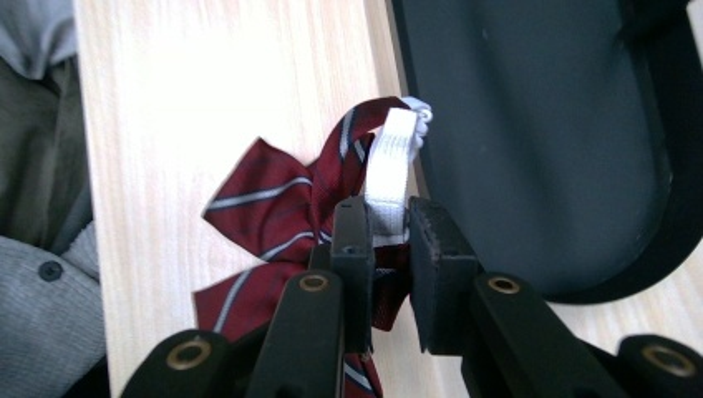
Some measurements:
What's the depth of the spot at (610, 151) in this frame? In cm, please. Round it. 22cm.
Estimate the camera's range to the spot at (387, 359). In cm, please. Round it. 21cm.
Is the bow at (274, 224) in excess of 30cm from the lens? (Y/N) N.
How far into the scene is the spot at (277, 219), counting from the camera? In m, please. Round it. 0.21m.
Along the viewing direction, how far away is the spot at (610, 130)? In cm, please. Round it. 22cm.
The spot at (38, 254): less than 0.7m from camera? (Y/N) Y.
